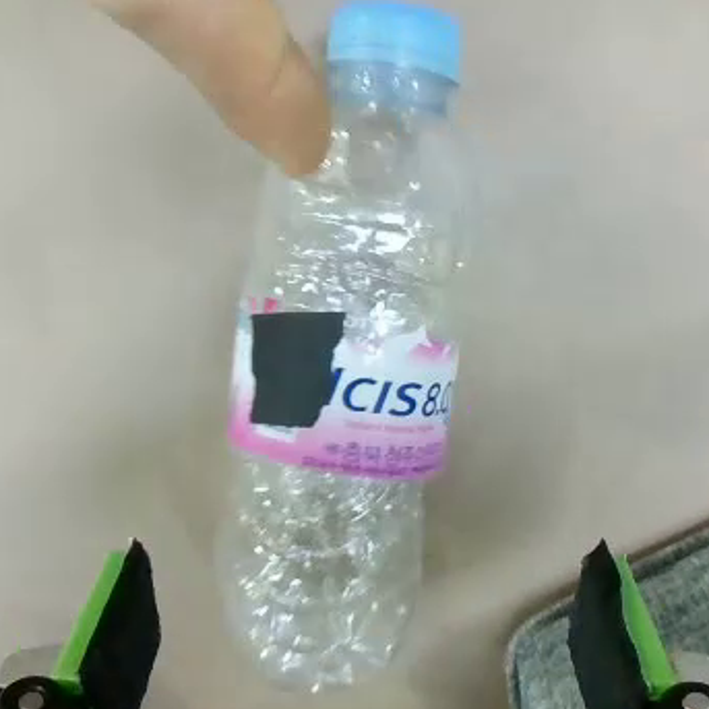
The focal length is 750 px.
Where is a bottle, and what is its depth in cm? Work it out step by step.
Position in the image: (344, 373)
Edge pixels: (236, 334), (456, 356)
Size in pixels = √((456 − 236)² + (356 − 334)²) = 221 px
Physical size ≈ 4.9 cm
Distance = focal length × physical size / size in pixels = 750 × 4.9 / 221 = 16.6 cm
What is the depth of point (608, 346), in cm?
20.5
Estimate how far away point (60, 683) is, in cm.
9.8
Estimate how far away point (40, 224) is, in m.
0.202
